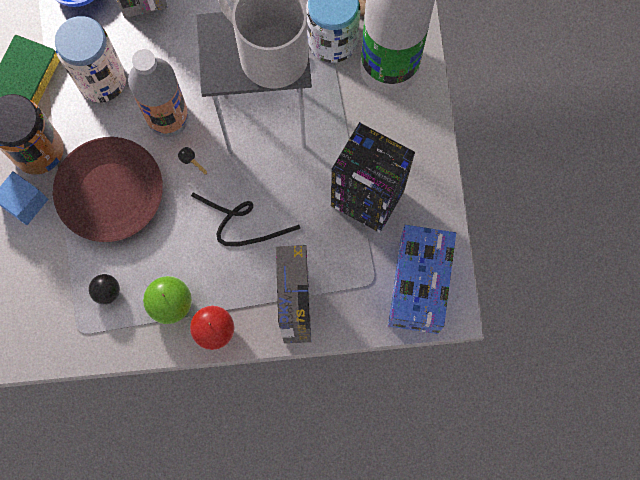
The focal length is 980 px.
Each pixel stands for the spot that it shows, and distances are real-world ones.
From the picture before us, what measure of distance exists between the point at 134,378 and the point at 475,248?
865 millimetres

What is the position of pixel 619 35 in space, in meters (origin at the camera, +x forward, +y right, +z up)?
(2.483, 0.761, 0.520)

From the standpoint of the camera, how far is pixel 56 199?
4.575 feet

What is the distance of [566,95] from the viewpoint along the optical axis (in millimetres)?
2445

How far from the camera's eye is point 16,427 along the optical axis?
225.4cm

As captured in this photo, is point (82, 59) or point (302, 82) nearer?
point (302, 82)

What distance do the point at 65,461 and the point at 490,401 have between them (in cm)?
98.6

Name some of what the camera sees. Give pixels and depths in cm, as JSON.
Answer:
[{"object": "bottle", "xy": [158, 94], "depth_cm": 129.8}, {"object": "ball", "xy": [104, 289], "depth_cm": 134.3}]

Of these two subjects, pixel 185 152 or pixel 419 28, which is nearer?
pixel 419 28

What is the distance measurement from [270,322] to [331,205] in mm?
190

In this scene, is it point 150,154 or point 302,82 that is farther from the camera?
point 150,154

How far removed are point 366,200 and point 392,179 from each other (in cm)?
6.5

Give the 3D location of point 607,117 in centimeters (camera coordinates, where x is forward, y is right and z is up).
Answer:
(243.0, 71.5, 30.5)

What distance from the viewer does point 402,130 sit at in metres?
1.444

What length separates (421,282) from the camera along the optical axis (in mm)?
1314

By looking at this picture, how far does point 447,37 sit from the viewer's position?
8.149 feet

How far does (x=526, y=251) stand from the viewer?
2349 mm

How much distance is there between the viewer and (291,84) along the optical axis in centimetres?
119.3
